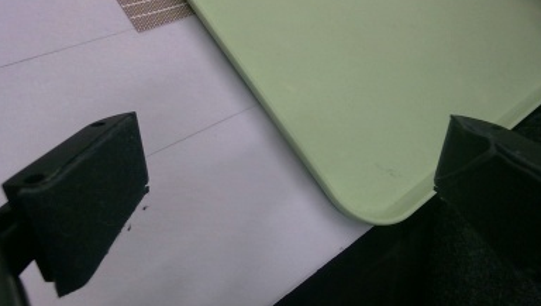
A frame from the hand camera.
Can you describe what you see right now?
A pale green tray with a rounded corner rests on a white surface marked with thin lines, with a bit of brown woven material at the top, a dark area at the lower right and two dark gripper fingers at the sides.
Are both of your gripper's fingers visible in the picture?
Yes, both are visible.
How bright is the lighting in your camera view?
Fairly dim
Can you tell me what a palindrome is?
A palindrome is a word or phrase that reads the same forwards and backwards, such as 'level'.
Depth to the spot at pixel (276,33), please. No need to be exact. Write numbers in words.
twenty-three centimetres
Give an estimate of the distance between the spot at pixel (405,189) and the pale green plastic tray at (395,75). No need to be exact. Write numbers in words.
ten centimetres
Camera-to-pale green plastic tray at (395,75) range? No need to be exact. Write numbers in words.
twenty-four centimetres
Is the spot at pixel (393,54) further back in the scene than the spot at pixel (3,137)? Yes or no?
yes
